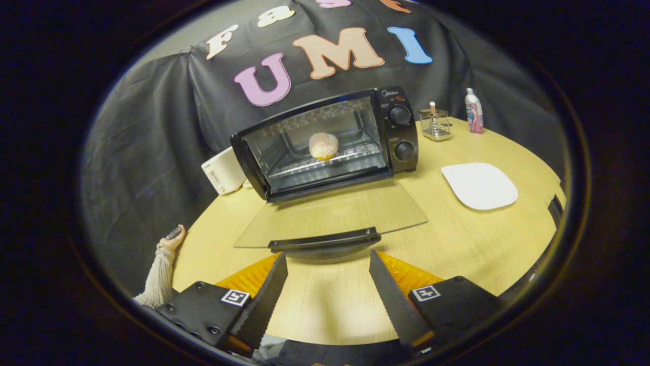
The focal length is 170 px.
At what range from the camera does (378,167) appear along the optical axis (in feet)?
1.061

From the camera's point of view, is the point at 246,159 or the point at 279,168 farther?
the point at 279,168

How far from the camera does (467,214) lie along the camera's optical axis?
190mm

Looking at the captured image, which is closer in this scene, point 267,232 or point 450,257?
point 450,257

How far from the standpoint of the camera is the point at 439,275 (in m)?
0.139

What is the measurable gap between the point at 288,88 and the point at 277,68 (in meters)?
0.146

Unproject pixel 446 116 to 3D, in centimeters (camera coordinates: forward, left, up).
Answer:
(35.9, -35.1, 25.3)

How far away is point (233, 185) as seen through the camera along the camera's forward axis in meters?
0.549

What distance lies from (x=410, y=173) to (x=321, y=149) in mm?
198

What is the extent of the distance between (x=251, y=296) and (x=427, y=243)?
0.212 m

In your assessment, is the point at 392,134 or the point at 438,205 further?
the point at 392,134

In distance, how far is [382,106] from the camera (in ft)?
0.765

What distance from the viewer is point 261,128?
272mm

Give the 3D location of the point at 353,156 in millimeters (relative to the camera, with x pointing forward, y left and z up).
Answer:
(347, -51, 80)

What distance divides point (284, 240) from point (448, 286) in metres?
0.176

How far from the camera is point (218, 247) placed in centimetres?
31.0

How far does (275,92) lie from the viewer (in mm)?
636

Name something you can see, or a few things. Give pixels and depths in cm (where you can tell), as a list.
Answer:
- black toaster oven [401,132]: 25.8 cm
- small wire holder [435,123]
- round wooden table [472,249]
- white appliance [223,170]: 51.6 cm
- round pale bun [323,146]: 31.1 cm
- bottle [474,111]
